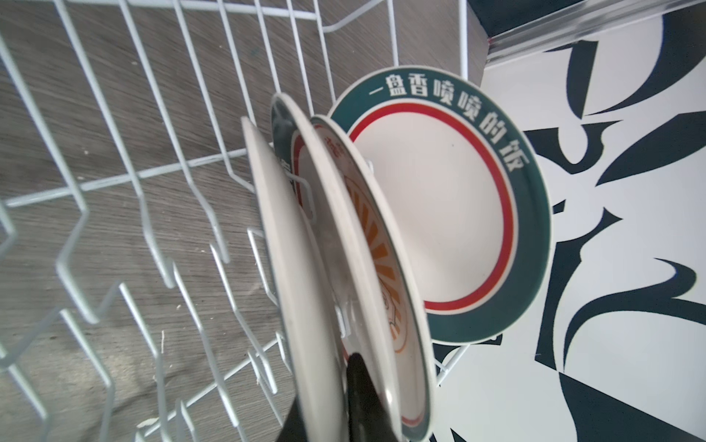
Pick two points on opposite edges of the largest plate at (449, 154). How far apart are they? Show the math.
True size ~ 14.1 cm
Opposite edges: (400, 66), (517, 318)
Size in pixels = sqrt((517 - 400)**2 + (318 - 66)**2) = 278 px
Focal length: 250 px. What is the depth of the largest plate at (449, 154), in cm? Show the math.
Distance from the camera = focal length * true size / size in pixels = 250 * 14.1 / 278 = 12.7 cm
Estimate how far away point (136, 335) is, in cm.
17.1
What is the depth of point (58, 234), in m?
0.142
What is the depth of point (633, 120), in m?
0.323
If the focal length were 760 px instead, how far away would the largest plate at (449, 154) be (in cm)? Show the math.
Distance from the camera = focal length * true size / size in pixels = 760 * 14.1 / 278 = 38.5 cm
